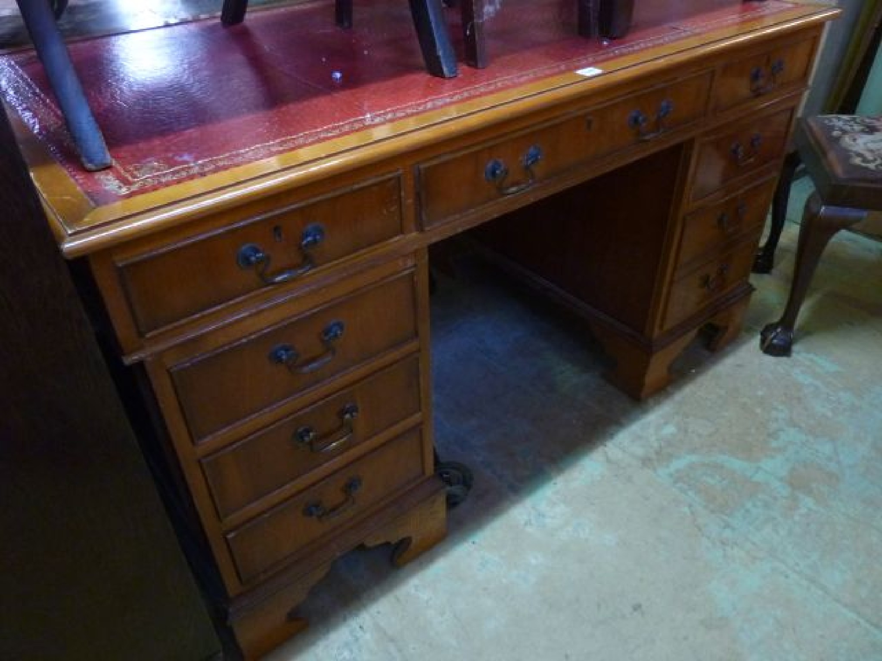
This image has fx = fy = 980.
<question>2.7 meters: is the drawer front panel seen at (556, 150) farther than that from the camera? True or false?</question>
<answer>false</answer>
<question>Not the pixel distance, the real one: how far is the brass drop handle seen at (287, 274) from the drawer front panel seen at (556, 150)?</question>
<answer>0.44 meters</answer>
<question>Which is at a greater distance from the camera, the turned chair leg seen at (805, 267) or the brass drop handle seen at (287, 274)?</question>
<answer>the turned chair leg</answer>
